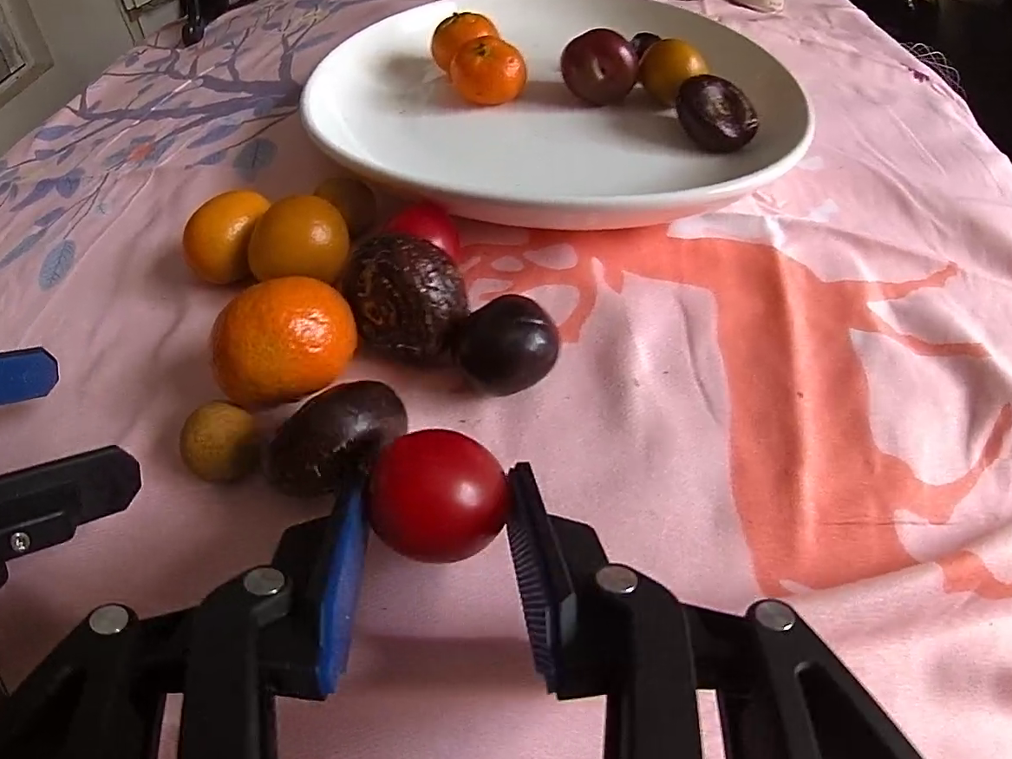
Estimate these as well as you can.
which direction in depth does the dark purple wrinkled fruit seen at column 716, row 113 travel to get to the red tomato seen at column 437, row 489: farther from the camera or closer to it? Closer
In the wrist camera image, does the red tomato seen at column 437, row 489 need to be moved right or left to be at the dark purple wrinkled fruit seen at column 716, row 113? Right
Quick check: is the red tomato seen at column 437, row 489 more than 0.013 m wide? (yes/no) Yes
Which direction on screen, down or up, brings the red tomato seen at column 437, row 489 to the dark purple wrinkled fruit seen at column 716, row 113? Up
